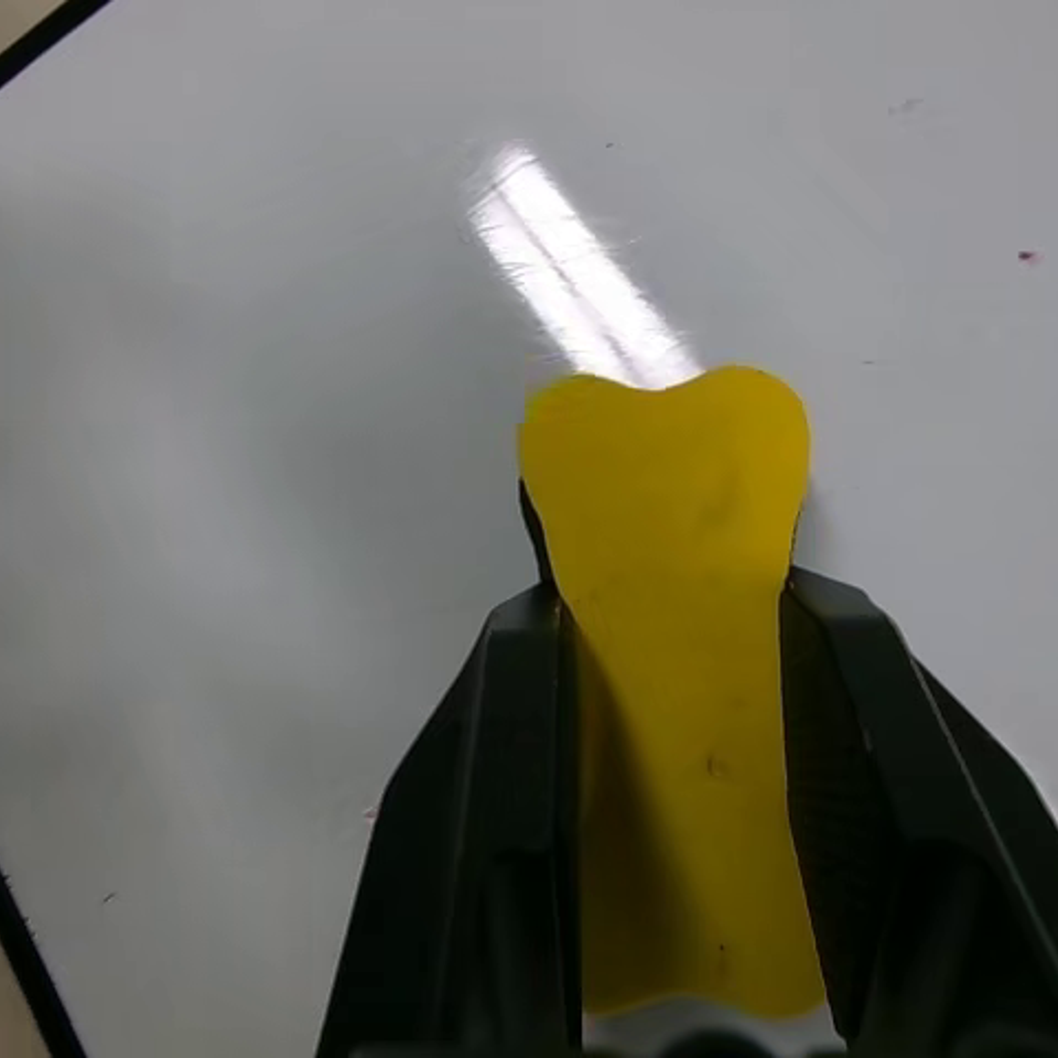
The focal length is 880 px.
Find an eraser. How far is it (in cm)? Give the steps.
Location: (671, 574)
Edge pixels: (662, 388), (679, 994)
Size in the image = sqrt((679 - 662)^2 + (994 - 388)^2) = 606 px
Actual size ≈ 6.4 cm
Distance = focal length * actual size / size in the image = 880 * 6.4 / 606 = 9.3 cm
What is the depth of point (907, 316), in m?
0.11
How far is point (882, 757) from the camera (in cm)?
6.6
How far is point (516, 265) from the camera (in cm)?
11.8
